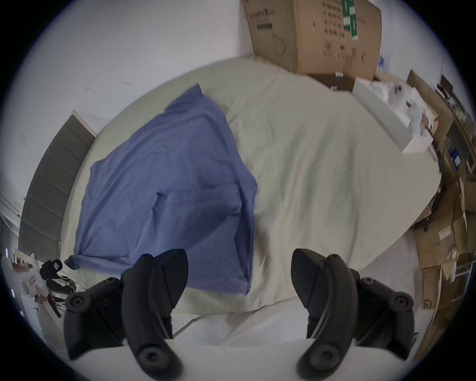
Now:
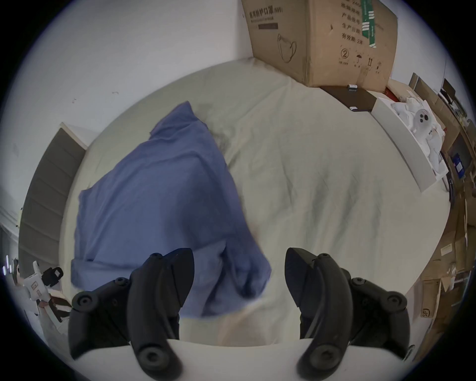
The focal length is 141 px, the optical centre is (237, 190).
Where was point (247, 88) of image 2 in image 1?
[246, 76]
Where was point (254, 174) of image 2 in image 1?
[249, 125]
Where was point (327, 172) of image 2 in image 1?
[305, 123]
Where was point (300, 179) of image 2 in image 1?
[282, 127]
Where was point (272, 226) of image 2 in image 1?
[261, 154]
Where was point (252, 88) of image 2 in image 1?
[250, 76]
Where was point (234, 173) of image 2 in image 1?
[233, 125]
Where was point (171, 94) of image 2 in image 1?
[181, 83]
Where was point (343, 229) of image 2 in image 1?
[319, 158]
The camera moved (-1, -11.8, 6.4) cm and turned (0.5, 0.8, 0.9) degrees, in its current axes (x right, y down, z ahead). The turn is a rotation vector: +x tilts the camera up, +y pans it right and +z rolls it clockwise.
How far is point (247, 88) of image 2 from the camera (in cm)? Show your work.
In image 1: (246, 76)
Lens distortion: too large to triangulate
Depth by eye ≈ 37.6 cm
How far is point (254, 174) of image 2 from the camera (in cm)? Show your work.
In image 1: (249, 125)
Lens distortion: too large to triangulate
Depth by eye ≈ 23.3 cm
